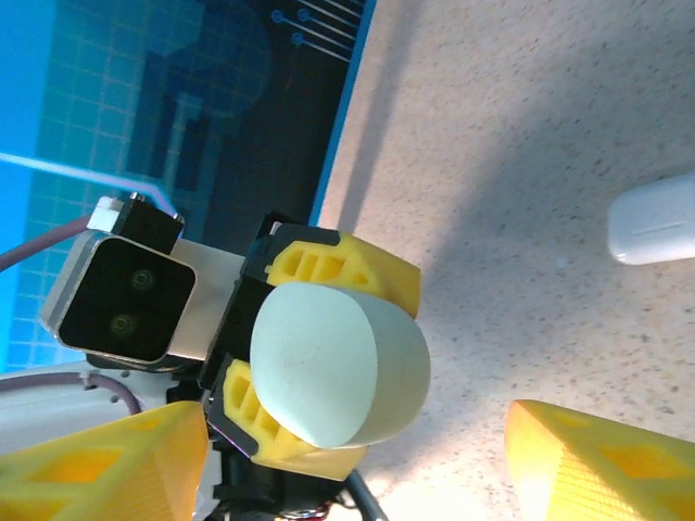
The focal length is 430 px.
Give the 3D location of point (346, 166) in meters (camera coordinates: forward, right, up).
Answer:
(0.638, -0.003, 0.147)

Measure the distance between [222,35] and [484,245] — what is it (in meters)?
0.528

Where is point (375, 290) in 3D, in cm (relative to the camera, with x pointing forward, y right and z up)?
(13.0, 0.8, -0.8)

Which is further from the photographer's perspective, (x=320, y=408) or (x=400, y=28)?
(x=400, y=28)

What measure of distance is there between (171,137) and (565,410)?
676 millimetres

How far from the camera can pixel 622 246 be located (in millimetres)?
237

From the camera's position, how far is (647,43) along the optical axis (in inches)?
10.44

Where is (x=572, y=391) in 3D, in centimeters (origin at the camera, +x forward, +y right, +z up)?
(26.9, 14.3, -8.1)

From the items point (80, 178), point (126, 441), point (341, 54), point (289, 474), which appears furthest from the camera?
point (341, 54)

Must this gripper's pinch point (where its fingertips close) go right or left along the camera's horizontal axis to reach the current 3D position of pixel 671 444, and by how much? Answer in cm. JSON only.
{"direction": "right", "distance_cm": 5.1}

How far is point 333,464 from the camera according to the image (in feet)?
0.436

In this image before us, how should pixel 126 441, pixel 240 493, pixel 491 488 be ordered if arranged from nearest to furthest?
pixel 126 441 < pixel 491 488 < pixel 240 493

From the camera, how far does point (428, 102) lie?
18.63 inches

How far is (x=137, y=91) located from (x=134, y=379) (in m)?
0.491

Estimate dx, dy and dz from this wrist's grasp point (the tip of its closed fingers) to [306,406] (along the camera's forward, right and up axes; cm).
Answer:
(1.3, -1.2, -0.1)

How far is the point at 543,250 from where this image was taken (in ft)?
1.006

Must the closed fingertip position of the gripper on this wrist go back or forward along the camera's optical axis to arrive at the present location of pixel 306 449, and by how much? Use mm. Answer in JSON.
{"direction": "forward", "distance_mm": 31}

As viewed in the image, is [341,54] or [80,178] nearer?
[80,178]

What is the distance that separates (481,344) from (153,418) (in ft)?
0.987

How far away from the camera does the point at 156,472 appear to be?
0.072m

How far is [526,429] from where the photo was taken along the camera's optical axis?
8.4cm

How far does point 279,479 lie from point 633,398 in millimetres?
362

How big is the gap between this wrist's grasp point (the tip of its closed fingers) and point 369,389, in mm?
8

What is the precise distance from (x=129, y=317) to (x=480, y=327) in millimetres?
271

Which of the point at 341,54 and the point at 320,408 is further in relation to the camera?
the point at 341,54

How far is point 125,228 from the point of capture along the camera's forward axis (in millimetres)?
161

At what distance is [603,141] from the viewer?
11.04 inches
